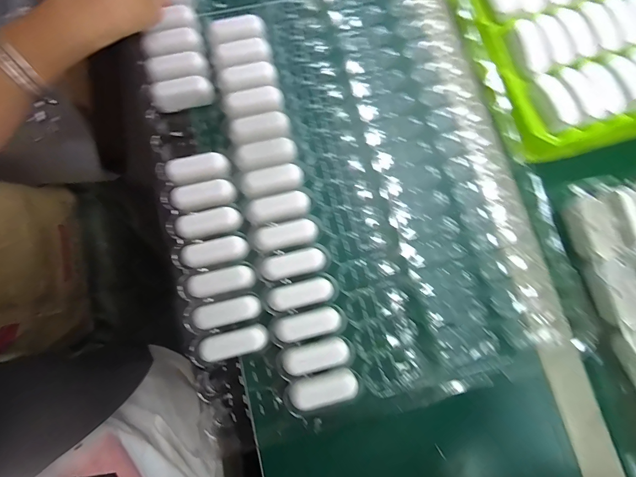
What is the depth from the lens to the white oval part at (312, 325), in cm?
31.6
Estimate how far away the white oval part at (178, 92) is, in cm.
35.9
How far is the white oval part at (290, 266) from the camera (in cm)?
32.4
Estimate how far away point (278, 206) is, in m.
0.321
